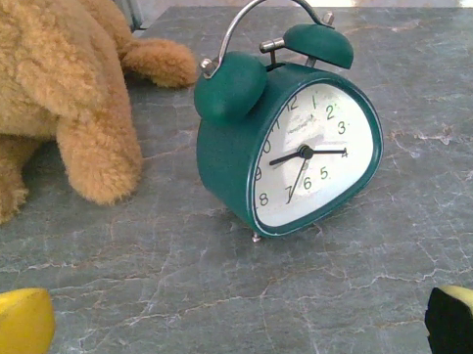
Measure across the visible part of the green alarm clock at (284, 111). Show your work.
True size ≈ 8.3 cm
Opposite edges: (196, 145), (355, 85)
Size in pixels = √((355 − 196)² + (145 − 85)²) = 170 px
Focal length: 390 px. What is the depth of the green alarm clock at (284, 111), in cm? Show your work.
Distance = focal length × true size ÷ size in pixels = 390 × 8.3 ÷ 170 = 19.0 cm
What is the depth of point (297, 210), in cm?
19.3
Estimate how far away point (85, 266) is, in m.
0.21
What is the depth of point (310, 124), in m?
0.18
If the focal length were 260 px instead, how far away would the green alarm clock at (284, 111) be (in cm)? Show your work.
Distance = focal length × true size ÷ size in pixels = 260 × 8.3 ÷ 170 = 12.7 cm
